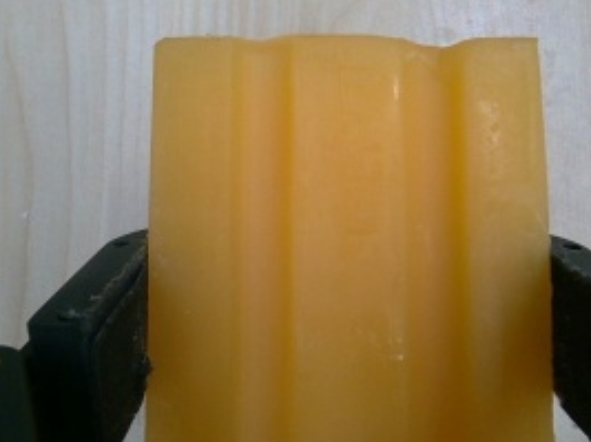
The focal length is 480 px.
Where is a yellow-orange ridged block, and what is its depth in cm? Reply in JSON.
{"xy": [350, 286], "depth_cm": 7.3}
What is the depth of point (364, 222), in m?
0.073
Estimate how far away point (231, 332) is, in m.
0.074
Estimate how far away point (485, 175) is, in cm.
7.4
